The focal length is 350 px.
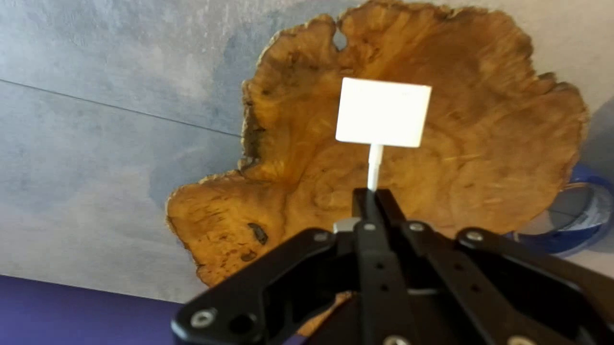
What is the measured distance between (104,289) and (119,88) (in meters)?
0.239

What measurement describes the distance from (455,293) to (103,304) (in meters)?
0.410

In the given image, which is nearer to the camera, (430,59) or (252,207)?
(430,59)

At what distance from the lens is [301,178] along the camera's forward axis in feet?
0.944

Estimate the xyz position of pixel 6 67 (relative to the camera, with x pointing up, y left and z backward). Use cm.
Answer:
(7.7, 21.6, -25.2)

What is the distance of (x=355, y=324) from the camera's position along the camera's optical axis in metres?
0.084

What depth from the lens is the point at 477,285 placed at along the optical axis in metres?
0.090

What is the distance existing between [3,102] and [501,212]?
1.291 feet

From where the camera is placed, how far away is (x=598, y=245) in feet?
1.167

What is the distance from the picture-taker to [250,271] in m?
0.102

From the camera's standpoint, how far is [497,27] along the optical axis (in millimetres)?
193

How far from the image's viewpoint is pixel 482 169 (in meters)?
0.279

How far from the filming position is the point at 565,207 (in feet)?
1.076

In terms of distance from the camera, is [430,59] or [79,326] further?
[79,326]

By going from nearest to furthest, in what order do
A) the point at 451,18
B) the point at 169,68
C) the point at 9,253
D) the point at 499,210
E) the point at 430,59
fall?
the point at 451,18, the point at 430,59, the point at 169,68, the point at 499,210, the point at 9,253

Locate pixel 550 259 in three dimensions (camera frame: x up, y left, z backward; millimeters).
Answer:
(-26, -74, -108)

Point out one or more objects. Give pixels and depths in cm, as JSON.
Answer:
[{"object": "blue tape roll", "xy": [571, 241], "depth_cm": 32.7}, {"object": "plate", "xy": [460, 120], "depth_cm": 25.9}]

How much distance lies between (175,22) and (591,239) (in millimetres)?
388
